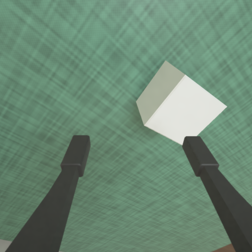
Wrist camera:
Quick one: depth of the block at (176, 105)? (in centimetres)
14.9

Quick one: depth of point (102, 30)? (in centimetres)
16.2

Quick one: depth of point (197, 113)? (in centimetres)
15.6

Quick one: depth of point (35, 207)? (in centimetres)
31.4

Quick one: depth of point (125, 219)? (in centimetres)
37.0

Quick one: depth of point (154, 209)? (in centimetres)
35.8

